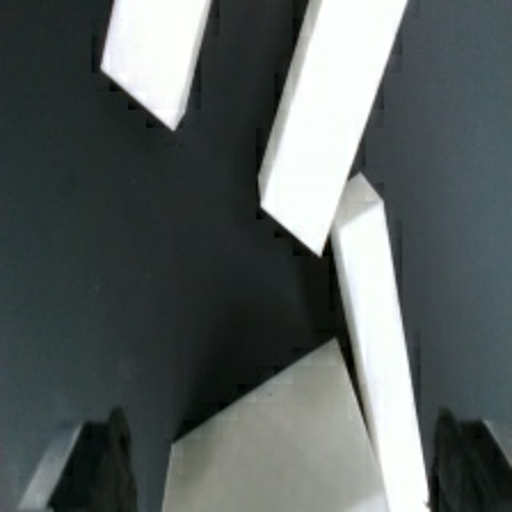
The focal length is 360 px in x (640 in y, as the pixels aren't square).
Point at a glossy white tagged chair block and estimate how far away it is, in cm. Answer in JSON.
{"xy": [300, 442], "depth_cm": 16.7}
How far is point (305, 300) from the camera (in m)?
0.198
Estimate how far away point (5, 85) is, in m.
0.169
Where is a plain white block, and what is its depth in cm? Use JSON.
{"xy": [362, 248], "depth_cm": 16.1}
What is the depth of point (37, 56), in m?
0.168
